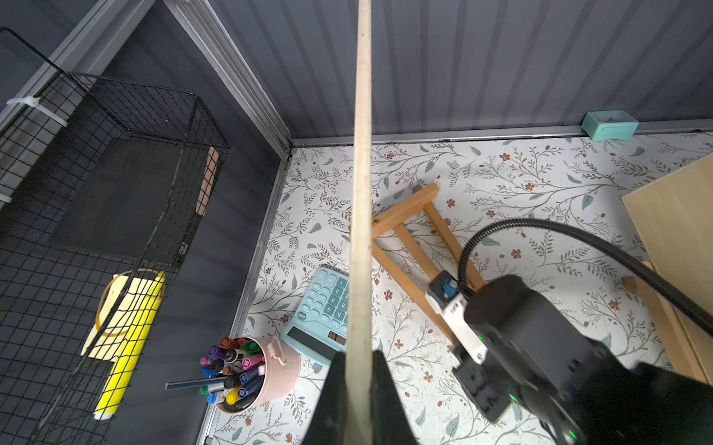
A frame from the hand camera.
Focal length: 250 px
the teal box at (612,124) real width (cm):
5.3
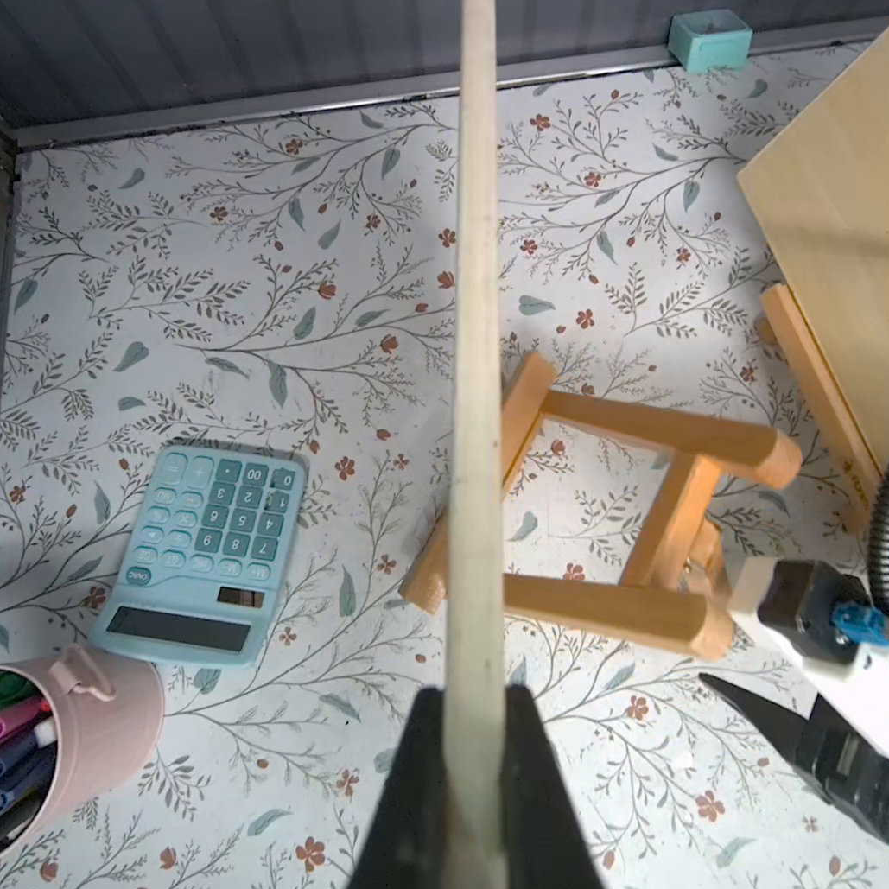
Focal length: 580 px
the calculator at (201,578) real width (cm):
12.0
